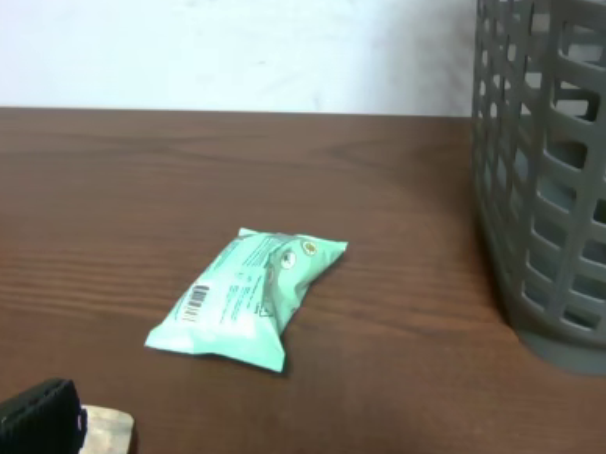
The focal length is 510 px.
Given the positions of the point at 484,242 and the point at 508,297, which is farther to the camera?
the point at 484,242

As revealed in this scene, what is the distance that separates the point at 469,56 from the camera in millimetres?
558

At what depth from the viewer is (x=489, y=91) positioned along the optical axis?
13.06 inches

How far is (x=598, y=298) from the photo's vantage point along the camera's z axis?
25.4 centimetres

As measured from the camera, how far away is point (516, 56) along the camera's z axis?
253 mm

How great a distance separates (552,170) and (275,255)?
172 millimetres

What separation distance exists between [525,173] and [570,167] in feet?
0.181

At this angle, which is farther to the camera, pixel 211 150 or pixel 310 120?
pixel 310 120

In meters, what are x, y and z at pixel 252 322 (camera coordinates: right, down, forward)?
(-0.029, 0.054, 0.289)

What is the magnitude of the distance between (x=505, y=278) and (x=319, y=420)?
14.5cm

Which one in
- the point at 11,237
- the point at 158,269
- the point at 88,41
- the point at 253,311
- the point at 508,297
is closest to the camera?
the point at 253,311

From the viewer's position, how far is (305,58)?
1.911ft

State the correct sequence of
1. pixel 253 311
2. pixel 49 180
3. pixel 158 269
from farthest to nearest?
pixel 49 180, pixel 158 269, pixel 253 311

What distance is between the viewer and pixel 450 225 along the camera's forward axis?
421mm

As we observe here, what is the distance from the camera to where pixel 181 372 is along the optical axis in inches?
12.06

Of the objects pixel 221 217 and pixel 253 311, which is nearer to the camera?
pixel 253 311

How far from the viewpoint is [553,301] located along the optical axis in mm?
258

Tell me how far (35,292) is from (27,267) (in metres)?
0.034

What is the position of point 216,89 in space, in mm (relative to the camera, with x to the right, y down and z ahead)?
(-104, -166, 617)

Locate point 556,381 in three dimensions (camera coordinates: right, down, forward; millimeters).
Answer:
(149, 91, 290)

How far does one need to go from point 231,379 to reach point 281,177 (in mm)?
239

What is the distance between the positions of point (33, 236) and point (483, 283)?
362 millimetres

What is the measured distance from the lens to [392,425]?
10.70 inches
